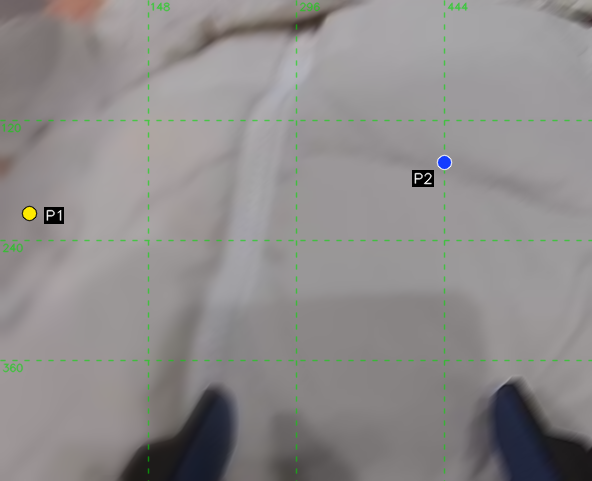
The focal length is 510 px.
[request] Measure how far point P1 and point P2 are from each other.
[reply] 22.9 cm
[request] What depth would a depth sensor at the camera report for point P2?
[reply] 17.1 cm
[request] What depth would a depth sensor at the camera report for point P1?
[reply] 27.0 cm
